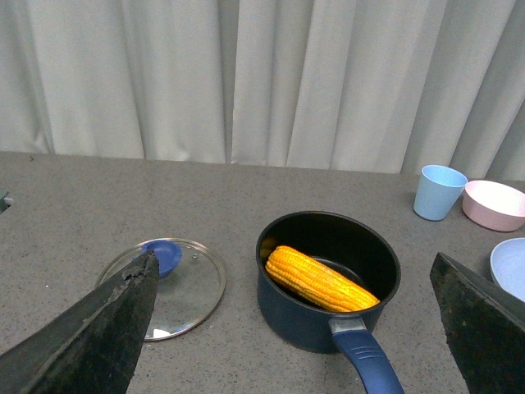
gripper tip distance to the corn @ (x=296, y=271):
29.8cm
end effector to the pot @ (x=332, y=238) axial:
29.7cm
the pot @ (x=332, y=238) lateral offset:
right: 9.0cm
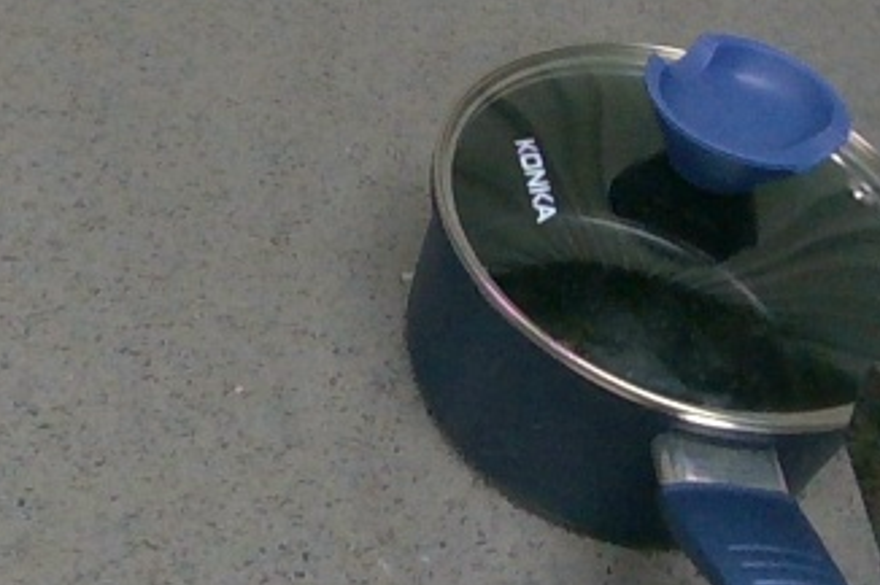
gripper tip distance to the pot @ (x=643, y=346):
22.2cm
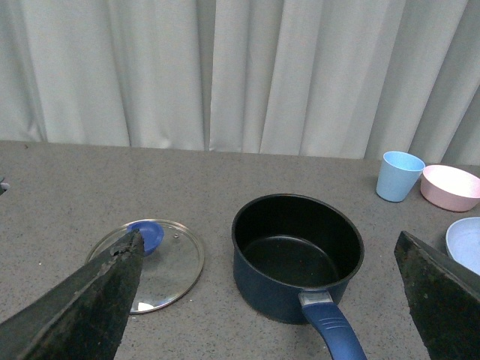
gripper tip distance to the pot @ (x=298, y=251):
38.1cm
